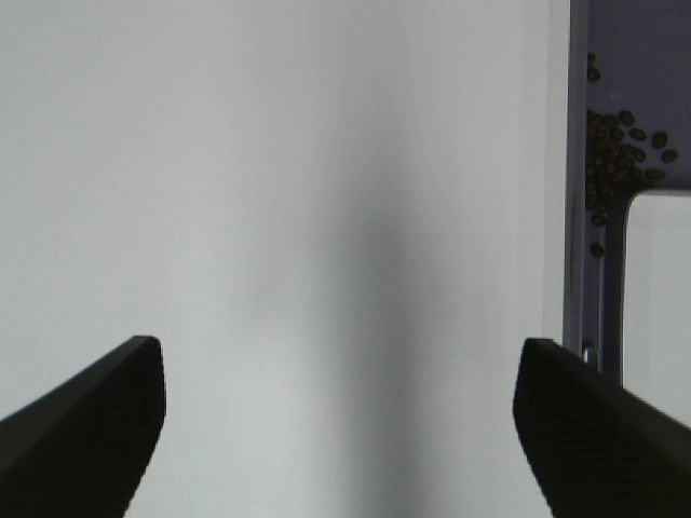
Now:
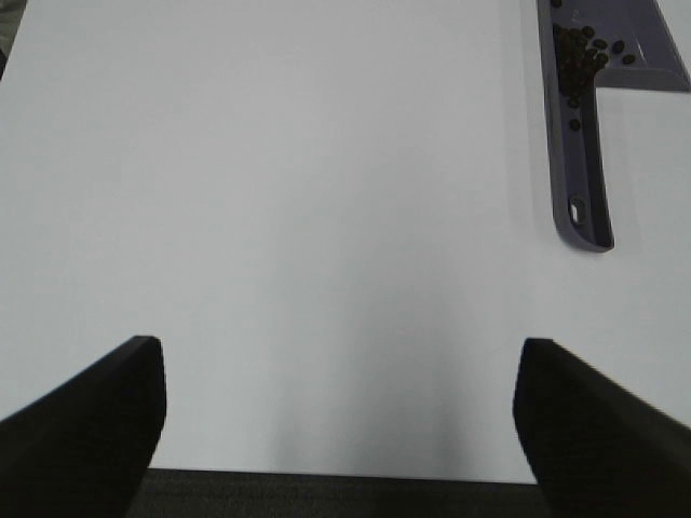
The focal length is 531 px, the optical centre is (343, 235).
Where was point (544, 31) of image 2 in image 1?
[576, 124]
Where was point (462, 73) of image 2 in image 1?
[476, 180]
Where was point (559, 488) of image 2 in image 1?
on the gripper
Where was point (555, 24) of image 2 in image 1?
[589, 109]
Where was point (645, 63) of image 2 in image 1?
[686, 160]
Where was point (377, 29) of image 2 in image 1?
[377, 122]
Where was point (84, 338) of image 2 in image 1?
hidden
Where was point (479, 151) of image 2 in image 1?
[490, 280]
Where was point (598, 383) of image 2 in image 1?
on the gripper
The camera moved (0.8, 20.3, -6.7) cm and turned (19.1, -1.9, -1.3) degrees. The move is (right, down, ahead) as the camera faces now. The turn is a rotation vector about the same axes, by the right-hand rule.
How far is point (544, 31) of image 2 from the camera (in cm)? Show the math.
Match in image 1: (576, 124)
Lens distortion: small
Corrected for the turn = (576, 124) rotated by (-19.1, 1.9, 1.3) degrees = (595, 308)
Disparity in y = 308 − 31 = 277 px
Pixels from centre = 308 − 235 = 73 px
Depth = (focal length × move down − pixels from centre × move ahead) ÷ disparity = (531 × 20.3 − 73 × (-6.7)) ÷ 277 = (10779.3 − (-489.1)) ÷ 277 = 11268.4 ÷ 277 = 40.7 cm
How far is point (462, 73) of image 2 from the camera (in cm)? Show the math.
Match in image 1: (476, 180)
Lens distortion: small
Corrected for the turn = (476, 180) rotated by (-19.1, 1.9, 1.3) degrees = (497, 363)
Disparity in y = 363 − 73 = 290 px
Pixels from centre = 363 − 235 = 128 px
Depth = (focal length × move down − pixels from centre × move ahead) ÷ disparity = (531 × 20.3 − 128 × (-6.7)) ÷ 290 = (10779.3 − (-857.6)) ÷ 290 = 11636.9 ÷ 290 = 40.1 cm
